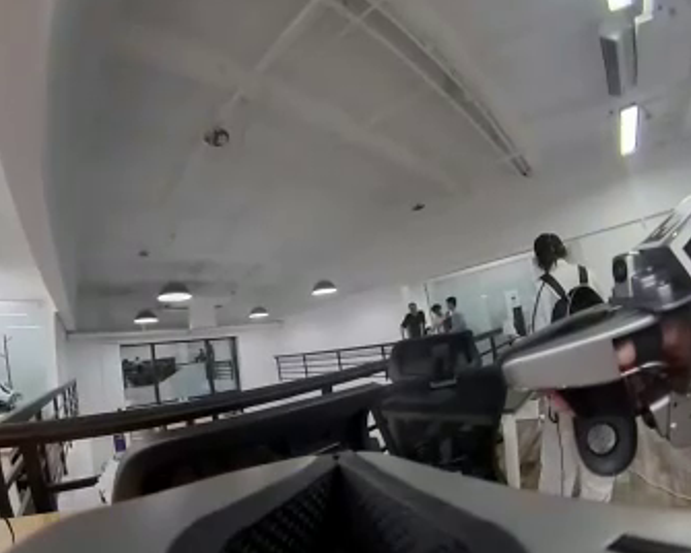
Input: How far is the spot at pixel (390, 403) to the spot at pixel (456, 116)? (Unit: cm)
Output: My estimate is 357.4 cm.
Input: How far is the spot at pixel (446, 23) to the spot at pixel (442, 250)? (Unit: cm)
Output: My estimate is 378.0 cm.
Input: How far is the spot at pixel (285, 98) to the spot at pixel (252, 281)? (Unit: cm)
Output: My estimate is 417.9 cm.
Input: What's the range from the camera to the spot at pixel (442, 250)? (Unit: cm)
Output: That's 544.8 cm.
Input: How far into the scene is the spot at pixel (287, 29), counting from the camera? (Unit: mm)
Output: Looks like 1691 mm.
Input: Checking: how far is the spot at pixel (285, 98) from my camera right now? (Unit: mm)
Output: Roughly 2774 mm.
